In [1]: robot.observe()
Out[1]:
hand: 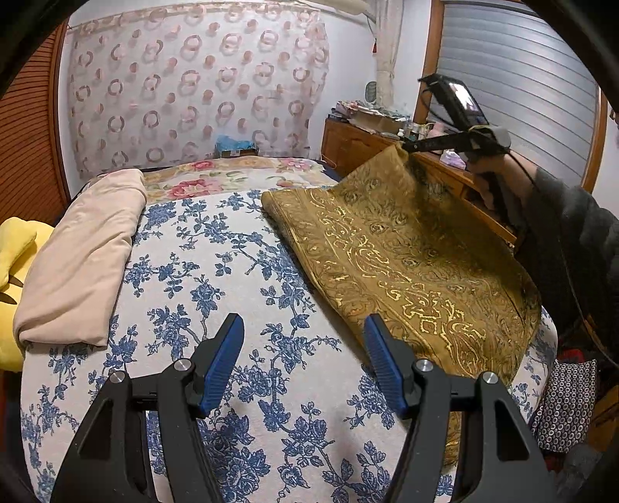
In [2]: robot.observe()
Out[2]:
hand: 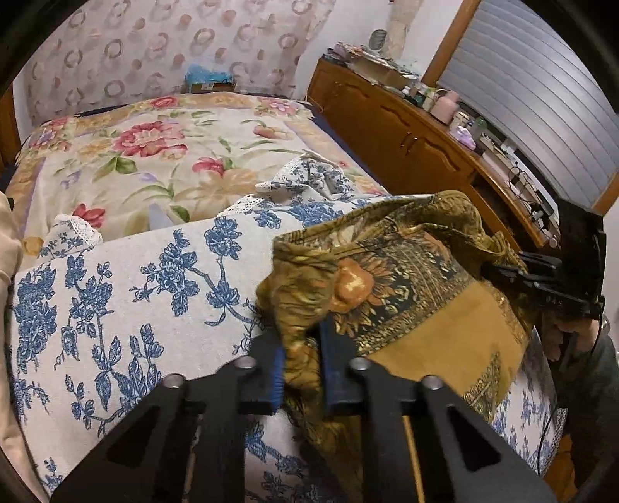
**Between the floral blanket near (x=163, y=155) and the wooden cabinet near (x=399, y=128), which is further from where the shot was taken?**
The wooden cabinet

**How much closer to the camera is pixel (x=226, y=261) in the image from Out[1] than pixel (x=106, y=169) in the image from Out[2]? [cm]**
23.1 cm

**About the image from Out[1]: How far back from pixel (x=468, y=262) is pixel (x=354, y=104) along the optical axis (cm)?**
Around 128.7 cm

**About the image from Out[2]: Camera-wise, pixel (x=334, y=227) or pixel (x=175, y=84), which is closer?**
Pixel (x=334, y=227)

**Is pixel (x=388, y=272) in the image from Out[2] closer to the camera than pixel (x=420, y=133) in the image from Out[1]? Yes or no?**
Yes

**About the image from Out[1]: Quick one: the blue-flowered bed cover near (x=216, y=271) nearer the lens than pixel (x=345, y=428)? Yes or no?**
No

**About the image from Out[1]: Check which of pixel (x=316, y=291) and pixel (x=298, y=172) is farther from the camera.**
Pixel (x=298, y=172)

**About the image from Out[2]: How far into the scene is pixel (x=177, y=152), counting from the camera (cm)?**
Around 58.1 cm

